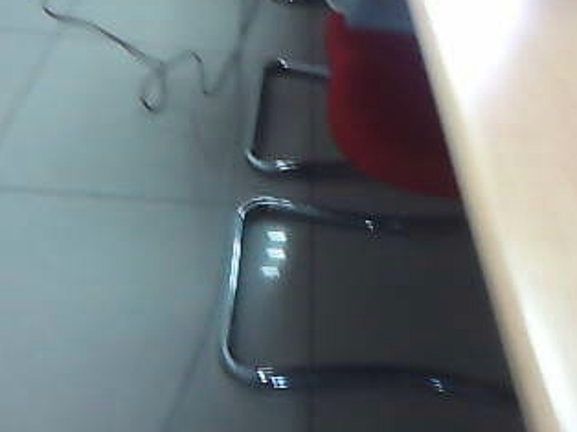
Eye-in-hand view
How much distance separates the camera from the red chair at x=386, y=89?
1.028 meters
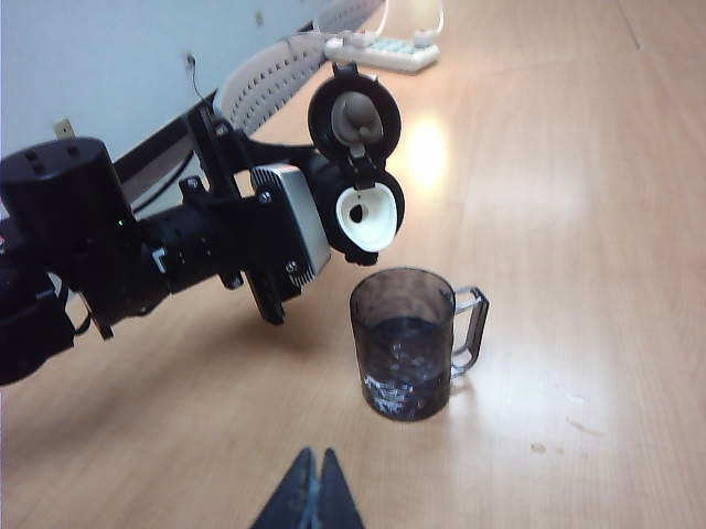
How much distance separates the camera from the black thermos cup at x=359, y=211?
0.343 meters
